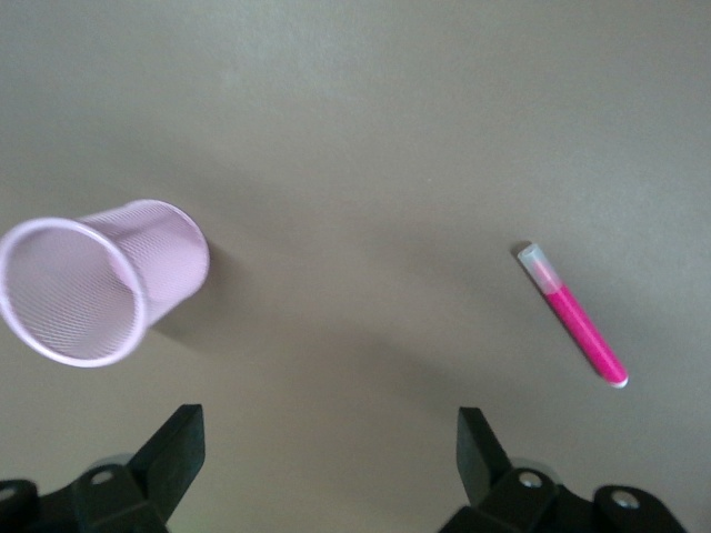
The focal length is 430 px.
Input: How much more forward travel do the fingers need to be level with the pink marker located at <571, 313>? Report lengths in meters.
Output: 0.153 meters
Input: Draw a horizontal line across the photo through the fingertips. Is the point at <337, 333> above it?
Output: yes
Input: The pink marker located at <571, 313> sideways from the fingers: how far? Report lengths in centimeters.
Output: 16.7 centimeters to the right
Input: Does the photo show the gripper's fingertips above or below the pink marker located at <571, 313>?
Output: below
